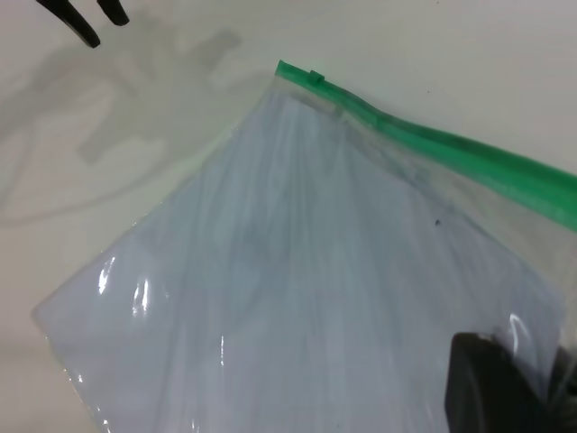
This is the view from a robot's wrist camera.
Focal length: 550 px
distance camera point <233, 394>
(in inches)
11.3
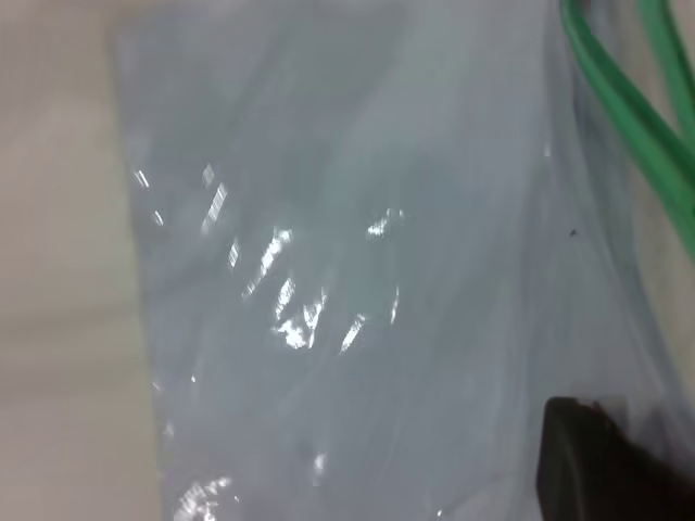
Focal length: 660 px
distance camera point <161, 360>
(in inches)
9.8
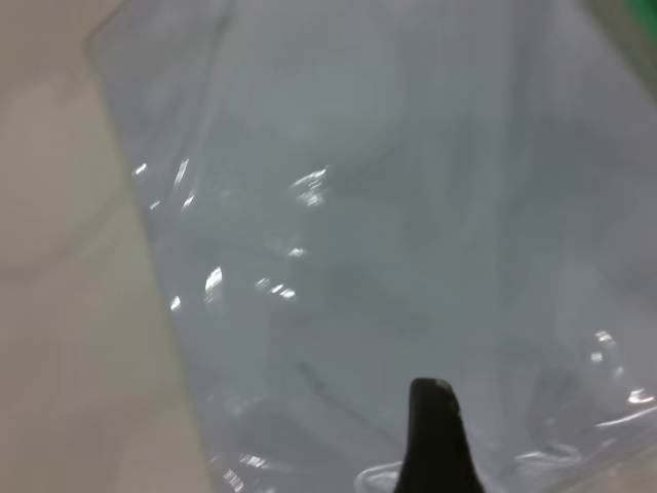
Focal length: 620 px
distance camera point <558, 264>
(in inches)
8.4
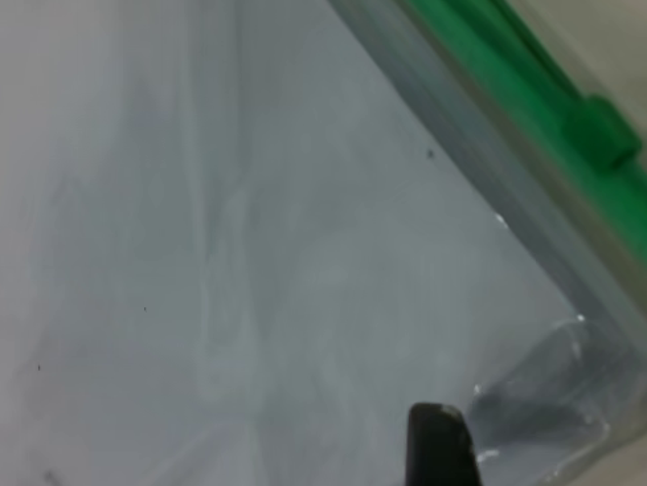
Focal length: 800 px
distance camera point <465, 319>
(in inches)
6.3
